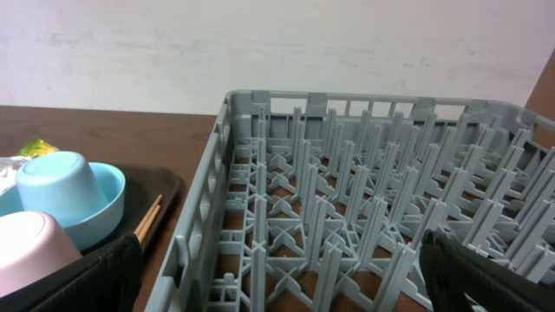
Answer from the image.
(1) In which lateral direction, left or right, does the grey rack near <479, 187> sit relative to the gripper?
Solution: right
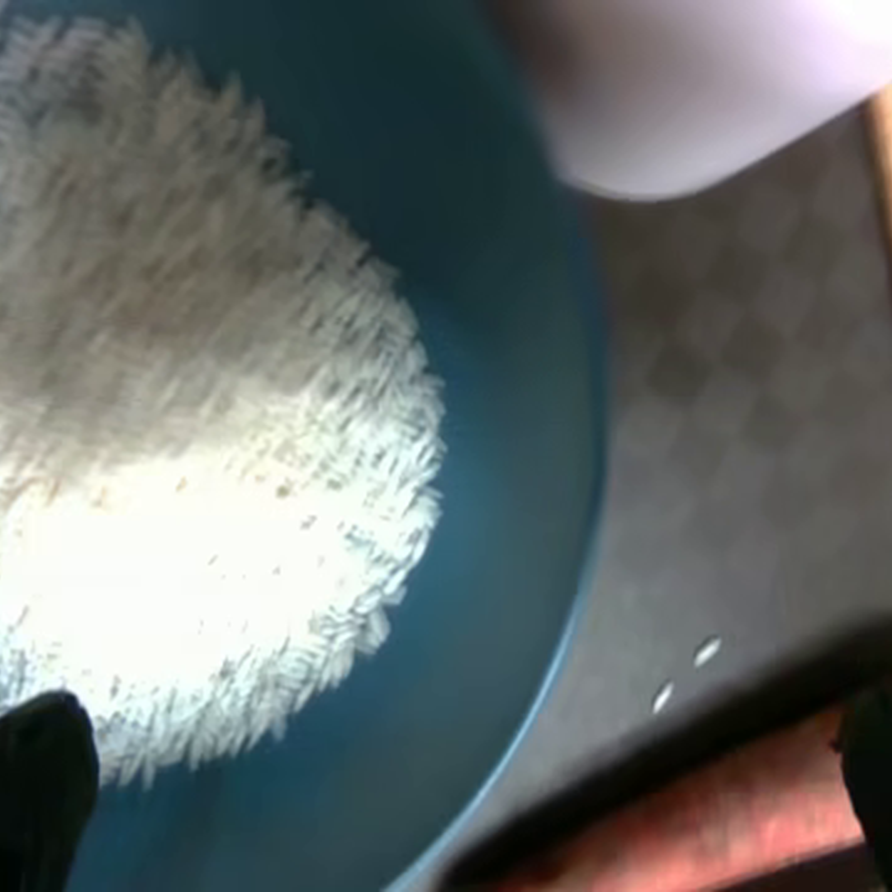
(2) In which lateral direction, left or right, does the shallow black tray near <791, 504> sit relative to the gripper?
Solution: right
